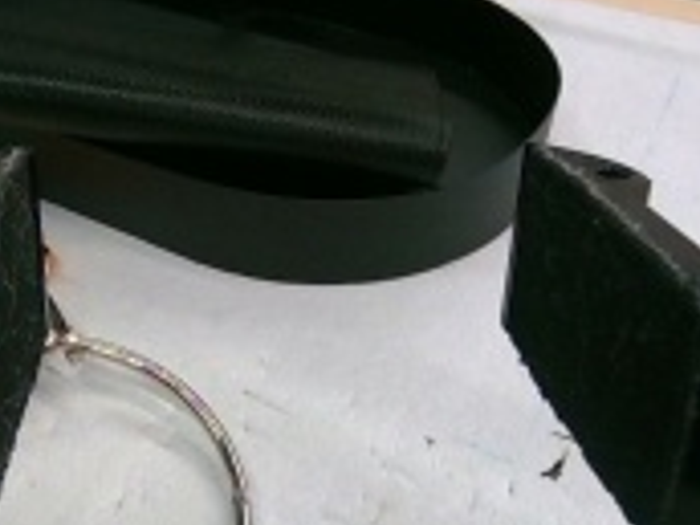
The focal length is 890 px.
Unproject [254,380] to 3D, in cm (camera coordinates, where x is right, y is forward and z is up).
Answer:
(-2.4, 22.1, -3.0)

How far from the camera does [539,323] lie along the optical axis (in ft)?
0.368

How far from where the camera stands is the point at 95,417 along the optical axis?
20.8 cm

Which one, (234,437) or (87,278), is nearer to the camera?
(234,437)

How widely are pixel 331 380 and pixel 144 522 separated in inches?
2.36

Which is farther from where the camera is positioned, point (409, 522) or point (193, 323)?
point (193, 323)

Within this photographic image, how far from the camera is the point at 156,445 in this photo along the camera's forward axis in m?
0.202

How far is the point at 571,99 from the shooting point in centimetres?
33.8

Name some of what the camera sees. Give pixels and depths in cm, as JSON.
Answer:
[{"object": "black oval tray", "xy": [482, 209], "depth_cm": 25.5}, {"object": "folded black wallet", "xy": [120, 79], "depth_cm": 23.2}]

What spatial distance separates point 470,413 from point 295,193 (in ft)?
0.246

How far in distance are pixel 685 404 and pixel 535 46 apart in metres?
0.239

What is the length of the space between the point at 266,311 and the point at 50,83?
8.5cm

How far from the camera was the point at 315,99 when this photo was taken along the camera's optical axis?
238 mm

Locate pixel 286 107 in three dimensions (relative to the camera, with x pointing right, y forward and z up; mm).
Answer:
(-17, 233, 41)

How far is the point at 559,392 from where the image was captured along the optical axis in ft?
0.353

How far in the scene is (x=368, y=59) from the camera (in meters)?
0.347

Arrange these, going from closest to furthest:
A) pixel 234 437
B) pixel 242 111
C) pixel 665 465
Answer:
pixel 665 465, pixel 234 437, pixel 242 111

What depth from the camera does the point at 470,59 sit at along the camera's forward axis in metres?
0.338
